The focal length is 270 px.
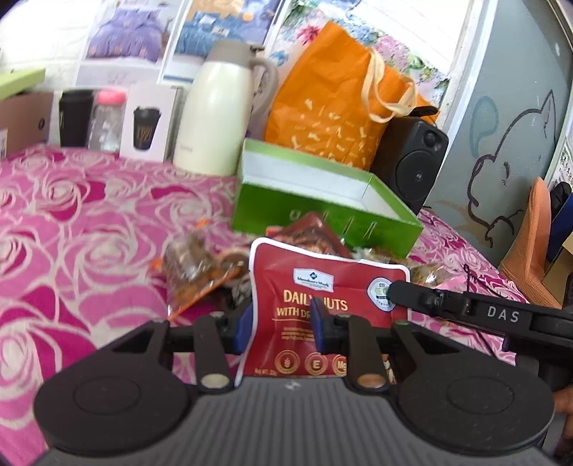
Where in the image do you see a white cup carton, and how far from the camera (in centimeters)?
(147, 121), 40.3 centimeters

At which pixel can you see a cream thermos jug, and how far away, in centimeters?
(214,118), 41.9 centimeters

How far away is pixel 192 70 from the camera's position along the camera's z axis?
1.472 ft

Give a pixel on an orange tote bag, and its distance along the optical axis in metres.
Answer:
(332, 111), 0.513 metres

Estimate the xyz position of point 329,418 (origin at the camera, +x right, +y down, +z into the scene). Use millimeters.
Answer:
(7, 39, 47)

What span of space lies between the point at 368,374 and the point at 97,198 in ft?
1.177

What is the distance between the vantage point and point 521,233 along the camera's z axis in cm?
87.4

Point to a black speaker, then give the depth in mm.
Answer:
[411,161], 524 mm

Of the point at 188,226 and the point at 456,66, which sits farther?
the point at 456,66

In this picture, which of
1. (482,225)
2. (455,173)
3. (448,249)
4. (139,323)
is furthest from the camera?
(482,225)

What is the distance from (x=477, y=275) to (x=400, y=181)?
280mm

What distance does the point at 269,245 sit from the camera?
17.7cm

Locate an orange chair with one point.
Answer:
[529,244]

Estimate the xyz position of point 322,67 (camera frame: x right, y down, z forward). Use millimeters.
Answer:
(51, -322, 430)

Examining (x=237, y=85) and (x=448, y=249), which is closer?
(x=237, y=85)

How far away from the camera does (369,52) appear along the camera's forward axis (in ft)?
1.456

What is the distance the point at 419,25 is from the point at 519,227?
116.5 cm

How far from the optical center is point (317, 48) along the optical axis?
389 mm

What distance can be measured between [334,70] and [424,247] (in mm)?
403

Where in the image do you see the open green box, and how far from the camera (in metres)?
[268, 206], 0.324 metres

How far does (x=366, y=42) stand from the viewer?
0.481 m

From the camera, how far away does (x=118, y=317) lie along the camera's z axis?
16.1 centimetres

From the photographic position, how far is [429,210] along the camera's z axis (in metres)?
0.778
